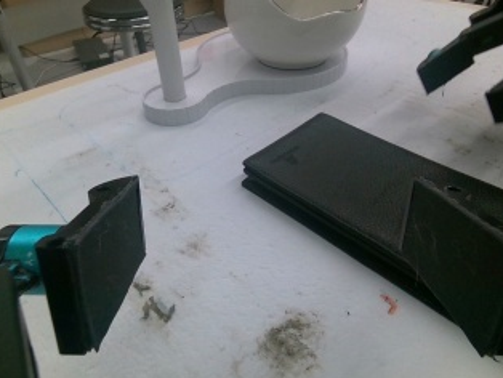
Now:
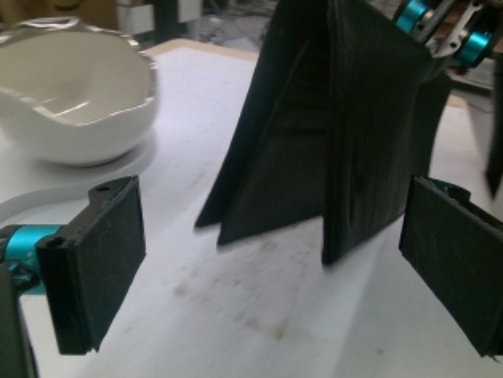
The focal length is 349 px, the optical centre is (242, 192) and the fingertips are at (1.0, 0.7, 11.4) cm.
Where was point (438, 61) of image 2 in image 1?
out of view
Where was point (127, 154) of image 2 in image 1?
[323, 63]
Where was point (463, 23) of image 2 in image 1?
out of view
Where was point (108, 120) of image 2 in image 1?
[322, 20]
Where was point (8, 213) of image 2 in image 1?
[229, 95]
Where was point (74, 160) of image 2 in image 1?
[282, 60]
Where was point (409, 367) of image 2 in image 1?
out of view
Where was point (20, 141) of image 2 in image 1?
[243, 40]
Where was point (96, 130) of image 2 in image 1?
[310, 29]
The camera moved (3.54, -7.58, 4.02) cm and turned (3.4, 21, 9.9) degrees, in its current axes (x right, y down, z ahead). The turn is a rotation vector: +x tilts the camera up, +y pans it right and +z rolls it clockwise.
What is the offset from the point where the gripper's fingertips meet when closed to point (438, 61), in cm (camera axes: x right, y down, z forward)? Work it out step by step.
Match in image 1: out of view, so can't triangulate
Depth by eye ≈ 17.9 cm
Right of the camera ≈ 10.2 cm
Down from the camera ≈ -6.8 cm
From the fingertips = (right, down, depth) − fingertips = (10.2, -6.8, 17.9) − (1.0, 0.7, 11.4) = (9.2, -7.5, 6.5) cm
Between the fingers? no
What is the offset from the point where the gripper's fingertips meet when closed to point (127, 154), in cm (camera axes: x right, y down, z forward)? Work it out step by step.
Match in image 1: (323, 63)
Lens distortion: small
Corrected for the turn = (323, 63) rotated by (-3.4, -21, -9.9) degrees = (173, 86)
Parallax in y = 86 − 154 = -68 px
Pixels from centre = 86 − 192 = -106 px
Depth = (focal length × move down − pixels from centre × move ahead) / parallax = (349 × (-7.58) − (-106) × 4.02) / (-68) = (-2645.42 − (-426.12)) / (-68) = -2219.3 / (-68) = 32.6 cm
Right of the camera = (x − centre x) × depth / focal length = (127 − 242) × 32.6 / 349 = -10.7 cm
Down from the camera = (y − centre y) × depth / focal length = (154 − 192) × 32.6 / 349 = -3.5 cm
From the fingertips = (right, down, depth) − fingertips = (-10.7, -3.5, 32.6) − (1.0, 0.7, 11.4) = (-11.7, -4.2, 21.2) cm
Between the fingers? no
